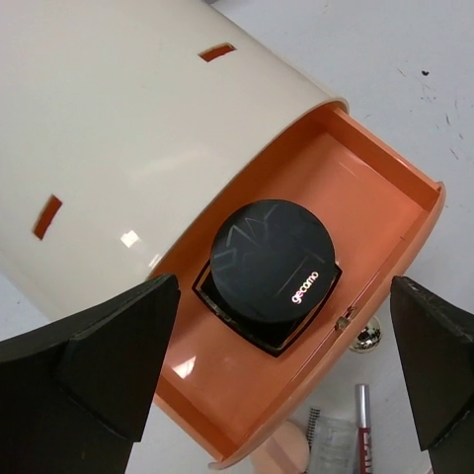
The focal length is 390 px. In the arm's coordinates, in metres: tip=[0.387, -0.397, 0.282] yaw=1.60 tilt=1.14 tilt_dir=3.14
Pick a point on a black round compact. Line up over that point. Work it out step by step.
Black round compact: at (274, 267)
Spot straight below the gripper: (279, 295)
Offset right in the picture: about -0.003 m
Offset up in the picture: about 0.013 m
Picture right, in the arm's axes = (cos(yaw), sin(yaw)) = (cos(1.60), sin(1.60)) = (-0.029, 1.000)
Picture up, in the arm's axes = (-sin(yaw), cos(yaw)) = (-1.000, -0.029)
Move = offset right * picture right + offset up * picture up = -0.003 * (-0.029, 1.000) + 0.013 * (-1.000, -0.029) = (-0.013, -0.003) m
Goal = tip + move = (0.387, -0.397) + (-0.013, -0.003) = (0.374, -0.400) m
Distance to move = sqrt((-0.013)^2 + (-0.003)^2) = 0.013 m
Already lined up (within 0.02 m)? 0.013 < 0.02, so yes
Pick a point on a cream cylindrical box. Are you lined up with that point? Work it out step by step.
Cream cylindrical box: at (135, 118)
Spot straight below the gripper: (279, 295)
Offset right in the picture: about -0.067 m
Offset up in the picture: about 0.075 m
Picture right, in the arm's axes = (cos(yaw), sin(yaw)) = (cos(1.60), sin(1.60)) = (-0.029, 1.000)
Picture up, in the arm's axes = (-sin(yaw), cos(yaw)) = (-1.000, -0.029)
Move = offset right * picture right + offset up * picture up = -0.067 * (-0.029, 1.000) + 0.075 * (-1.000, -0.029) = (-0.073, -0.069) m
Goal = tip + move = (0.387, -0.397) + (-0.073, -0.069) = (0.314, -0.466) m
Distance to move = sqrt((-0.073)^2 + (-0.069)^2) = 0.100 m
Lined up (within 0.02 m)? 0.100 >= 0.02, so no
